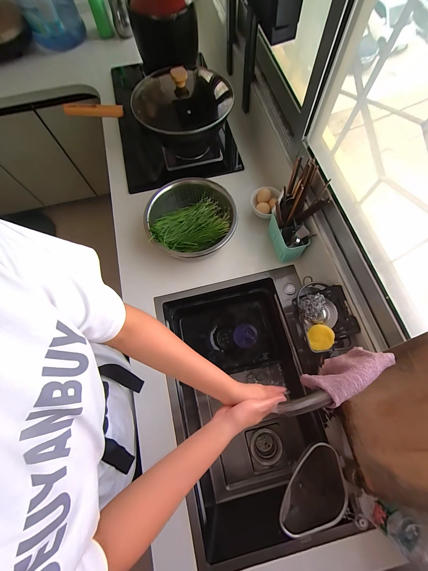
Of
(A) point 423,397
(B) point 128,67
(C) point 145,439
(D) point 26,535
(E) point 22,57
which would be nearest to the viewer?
(D) point 26,535

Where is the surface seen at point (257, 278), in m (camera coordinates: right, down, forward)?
(0.141, -0.017, 0.722)

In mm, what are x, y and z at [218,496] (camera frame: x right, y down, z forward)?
(14, 677, 681)

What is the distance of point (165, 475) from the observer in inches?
13.12

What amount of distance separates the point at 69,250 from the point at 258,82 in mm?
925

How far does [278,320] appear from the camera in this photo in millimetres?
762

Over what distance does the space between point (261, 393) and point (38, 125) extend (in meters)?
1.84

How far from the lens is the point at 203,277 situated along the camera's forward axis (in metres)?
0.73

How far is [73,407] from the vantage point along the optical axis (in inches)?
9.70

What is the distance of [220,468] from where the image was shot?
0.75 meters

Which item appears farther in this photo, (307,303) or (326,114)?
(326,114)

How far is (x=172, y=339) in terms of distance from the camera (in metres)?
0.41

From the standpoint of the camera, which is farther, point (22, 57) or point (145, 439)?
point (22, 57)

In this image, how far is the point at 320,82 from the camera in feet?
1.67

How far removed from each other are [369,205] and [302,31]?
50.9cm

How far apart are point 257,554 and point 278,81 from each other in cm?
132.0

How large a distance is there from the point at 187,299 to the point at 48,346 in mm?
510

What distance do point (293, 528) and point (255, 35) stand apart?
1369 millimetres

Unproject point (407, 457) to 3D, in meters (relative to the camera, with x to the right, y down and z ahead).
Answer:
(0.339, 0.302, 0.367)

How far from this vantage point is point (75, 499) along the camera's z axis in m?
0.25

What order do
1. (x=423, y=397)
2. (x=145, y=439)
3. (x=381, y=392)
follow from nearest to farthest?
(x=423, y=397), (x=381, y=392), (x=145, y=439)

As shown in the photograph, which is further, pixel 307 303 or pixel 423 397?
pixel 307 303

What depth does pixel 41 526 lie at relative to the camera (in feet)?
0.64
